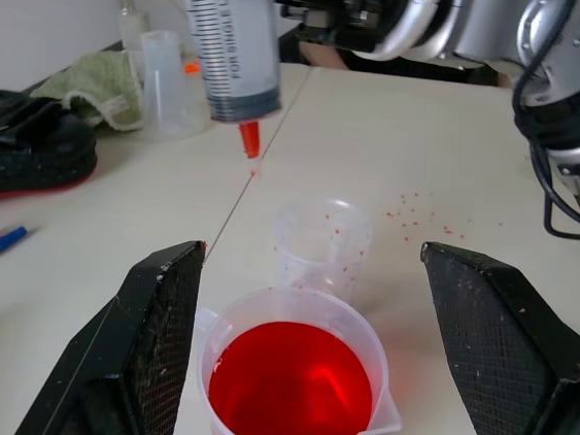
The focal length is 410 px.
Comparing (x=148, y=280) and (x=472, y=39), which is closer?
(x=148, y=280)

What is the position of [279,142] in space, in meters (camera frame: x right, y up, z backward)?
(-0.015, 0.104, -0.567)

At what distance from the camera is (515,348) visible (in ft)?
0.219

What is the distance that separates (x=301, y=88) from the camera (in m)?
0.725

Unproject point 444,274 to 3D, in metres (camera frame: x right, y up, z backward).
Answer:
(0.034, -0.013, -0.089)

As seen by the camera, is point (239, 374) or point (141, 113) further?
point (141, 113)

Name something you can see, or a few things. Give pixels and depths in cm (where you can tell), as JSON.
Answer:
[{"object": "green cloth", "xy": [102, 81], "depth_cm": 58.5}, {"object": "cloudy jug", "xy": [168, 81], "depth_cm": 53.8}, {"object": "beaker", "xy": [297, 307]}]

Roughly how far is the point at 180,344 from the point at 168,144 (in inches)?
20.06

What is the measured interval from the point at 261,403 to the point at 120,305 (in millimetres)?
208

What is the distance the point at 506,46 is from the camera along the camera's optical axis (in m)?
0.228

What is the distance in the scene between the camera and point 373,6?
0.196 meters

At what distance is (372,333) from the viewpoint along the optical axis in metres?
0.216

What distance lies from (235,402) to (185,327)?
0.598 feet

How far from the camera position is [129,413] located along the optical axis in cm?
6.0

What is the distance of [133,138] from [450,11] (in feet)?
1.498

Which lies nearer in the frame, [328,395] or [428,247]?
[428,247]

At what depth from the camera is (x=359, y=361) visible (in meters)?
0.231

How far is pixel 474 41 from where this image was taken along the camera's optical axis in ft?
0.733
